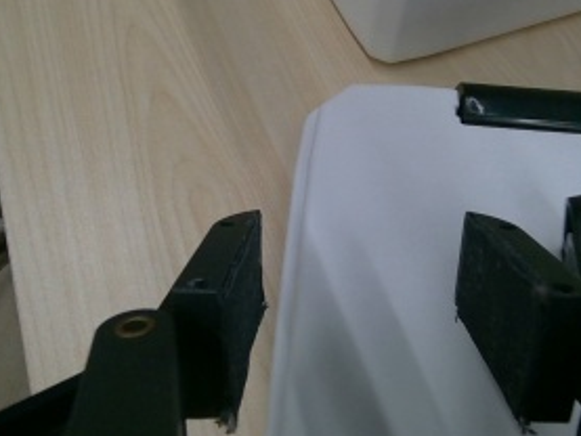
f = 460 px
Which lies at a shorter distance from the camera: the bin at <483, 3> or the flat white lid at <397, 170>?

flat white lid

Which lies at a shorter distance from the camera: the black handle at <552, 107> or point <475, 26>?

black handle at <552, 107>

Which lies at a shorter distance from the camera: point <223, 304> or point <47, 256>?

point <223, 304>

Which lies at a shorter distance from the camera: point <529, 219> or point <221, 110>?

point <529, 219>

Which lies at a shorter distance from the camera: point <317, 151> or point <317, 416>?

point <317, 416>

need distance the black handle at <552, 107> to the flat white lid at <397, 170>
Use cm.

6

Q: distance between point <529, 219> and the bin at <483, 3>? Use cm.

10

